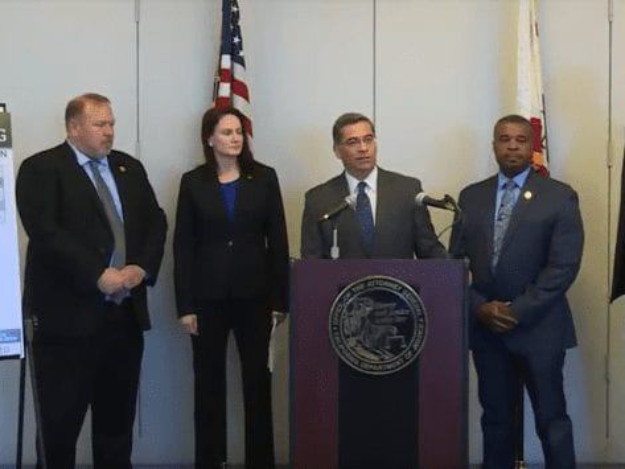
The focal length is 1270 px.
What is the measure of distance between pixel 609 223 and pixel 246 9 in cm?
189

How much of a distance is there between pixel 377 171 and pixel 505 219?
0.54 meters

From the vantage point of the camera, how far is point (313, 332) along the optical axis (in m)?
4.15

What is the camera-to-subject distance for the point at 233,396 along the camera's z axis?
582 cm

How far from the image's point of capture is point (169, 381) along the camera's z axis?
5819 mm

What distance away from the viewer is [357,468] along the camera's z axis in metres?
4.15

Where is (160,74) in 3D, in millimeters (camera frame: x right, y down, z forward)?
(-680, -717, 5739)

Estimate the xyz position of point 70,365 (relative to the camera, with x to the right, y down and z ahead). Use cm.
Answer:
(-87, 47, 465)

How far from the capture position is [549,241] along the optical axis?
465cm

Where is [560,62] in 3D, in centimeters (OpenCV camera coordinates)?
(111, -76, 561)

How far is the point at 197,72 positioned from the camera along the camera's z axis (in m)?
5.74

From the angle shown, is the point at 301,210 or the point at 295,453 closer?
the point at 295,453

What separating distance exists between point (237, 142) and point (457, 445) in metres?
1.57

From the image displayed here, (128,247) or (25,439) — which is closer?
(128,247)

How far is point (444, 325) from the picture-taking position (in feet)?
13.5

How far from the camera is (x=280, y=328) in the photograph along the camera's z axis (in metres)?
5.80

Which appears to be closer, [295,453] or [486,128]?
[295,453]

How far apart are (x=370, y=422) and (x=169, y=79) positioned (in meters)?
2.23

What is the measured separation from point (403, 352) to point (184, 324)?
1291mm

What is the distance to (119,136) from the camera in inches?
226

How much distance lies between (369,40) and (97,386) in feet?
6.61
